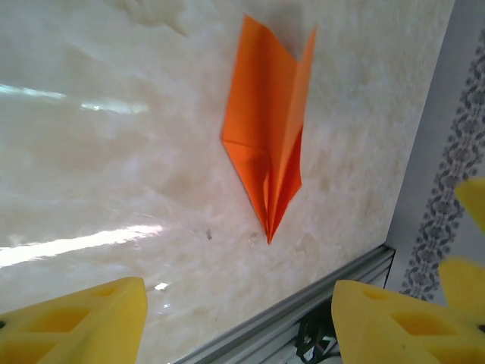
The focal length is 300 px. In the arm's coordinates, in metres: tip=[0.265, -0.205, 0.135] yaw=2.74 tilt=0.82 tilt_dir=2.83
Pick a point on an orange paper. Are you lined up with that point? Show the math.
Orange paper: at (265, 113)
Spot straight below the gripper: (85, 188)
Error right in the picture ~ 0.148 m
Error up in the picture ~ 0.027 m
Picture right, in the arm's axes = (cos(yaw), sin(yaw)) = (cos(2.74), sin(2.74)) = (-0.920, 0.391)
Picture up, in the arm's axes = (-sin(yaw), cos(yaw)) = (-0.391, -0.920)
Move = error right * picture right + error up * picture up = 0.148 * (-0.920, 0.391) + 0.027 * (-0.391, -0.920) = (-0.147, 0.033) m
New position = tip + move = (0.265, -0.205) + (-0.147, 0.033) = (0.118, -0.172) m
Length of the move = sqrt((-0.147)**2 + 0.033**2) = 0.151 m
Lined up (within 0.02 m)? 0.151 >= 0.02, so no
